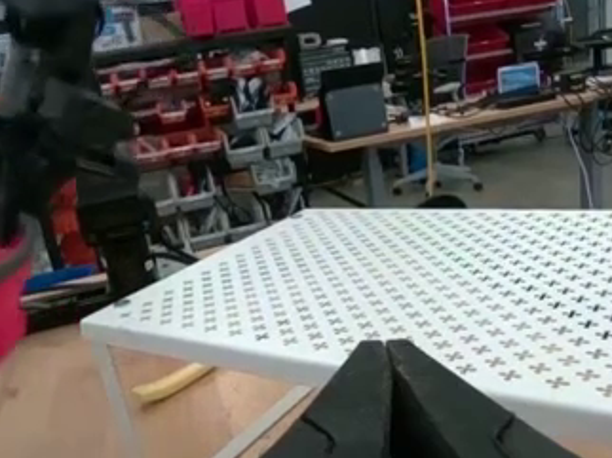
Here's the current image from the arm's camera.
**Could you tell me how far to the left or right the white perforated metal stand near <510, 325> is from the fingers?**
Right by 0.066 m

**How much does the wrist need to advance for the fingertips to be even with the white perforated metal stand near <510, 325>?**
Around 0.129 m

